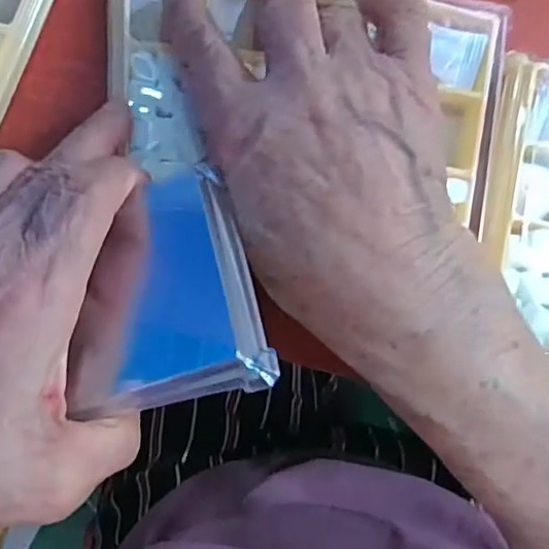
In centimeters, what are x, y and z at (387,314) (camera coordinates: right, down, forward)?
(3.4, 1.3, 19.7)

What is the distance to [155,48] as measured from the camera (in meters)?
0.242

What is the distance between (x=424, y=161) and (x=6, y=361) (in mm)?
140

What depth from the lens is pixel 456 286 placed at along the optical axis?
0.656 ft

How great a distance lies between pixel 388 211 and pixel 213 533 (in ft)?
0.794

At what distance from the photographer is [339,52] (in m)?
0.209

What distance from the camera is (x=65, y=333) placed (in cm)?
17.6

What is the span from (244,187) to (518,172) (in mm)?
143

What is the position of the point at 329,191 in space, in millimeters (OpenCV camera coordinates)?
(15, -25, 196)

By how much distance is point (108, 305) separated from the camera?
0.654 ft

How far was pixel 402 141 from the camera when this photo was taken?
0.202 metres

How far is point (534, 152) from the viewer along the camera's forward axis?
0.962 feet

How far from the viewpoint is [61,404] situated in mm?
176

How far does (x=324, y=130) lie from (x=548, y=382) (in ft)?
0.361

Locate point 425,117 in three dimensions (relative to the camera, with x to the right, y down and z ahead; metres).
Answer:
(0.047, -0.049, 0.208)

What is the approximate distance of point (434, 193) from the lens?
8.03 inches

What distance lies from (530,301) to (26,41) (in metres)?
0.237

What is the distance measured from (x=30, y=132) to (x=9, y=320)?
109 millimetres
